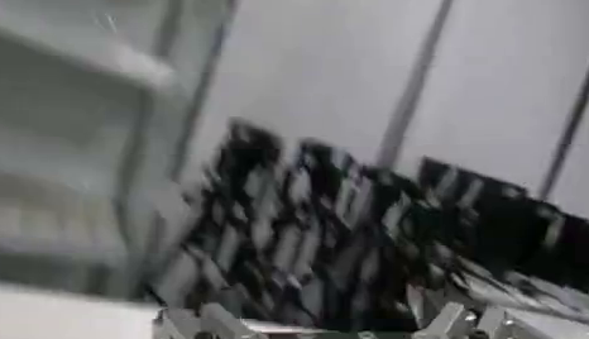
Of the spot at <80, 329> and the spot at <130, 130>, the shallower in depth is the spot at <80, 329>.
The distance from the camera to the spot at <588, 338> is 1.3 metres.
The real-world distance between the spot at <80, 329> and the spot at <130, 130> is approximately 0.8 metres.
Ranking the spot at <459, 15> and the spot at <579, 6> by depth, the farther comes out as the spot at <579, 6>.
The camera is separated from the spot at <124, 98> by 1.1 metres.
The depth of the spot at <350, 91> is 1.8 metres.
The distance from the spot at <579, 6> to the spot at <350, 91> is 1.6 metres.
